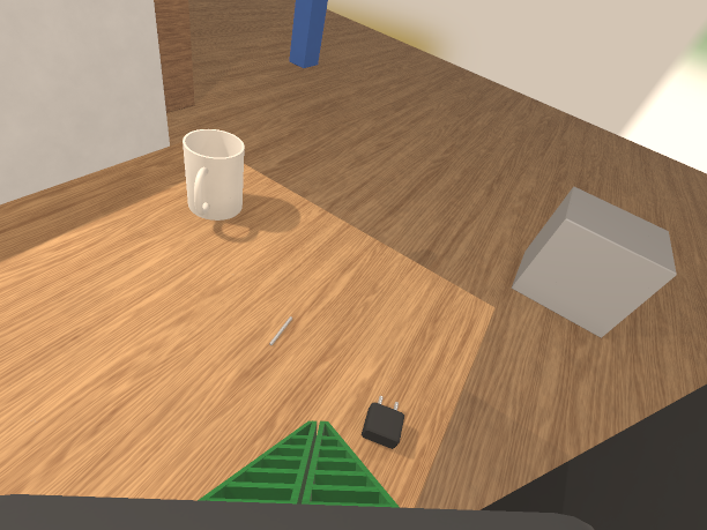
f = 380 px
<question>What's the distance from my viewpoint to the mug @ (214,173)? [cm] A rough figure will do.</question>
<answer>54 cm</answer>
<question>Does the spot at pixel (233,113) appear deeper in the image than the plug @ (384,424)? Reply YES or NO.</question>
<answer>YES</answer>
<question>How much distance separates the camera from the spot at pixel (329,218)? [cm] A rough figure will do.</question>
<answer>66 cm</answer>
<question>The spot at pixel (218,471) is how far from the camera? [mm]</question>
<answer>353 mm</answer>
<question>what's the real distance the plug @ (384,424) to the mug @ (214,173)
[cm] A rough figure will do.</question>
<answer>40 cm</answer>
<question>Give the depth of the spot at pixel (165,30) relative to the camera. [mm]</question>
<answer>1823 mm</answer>
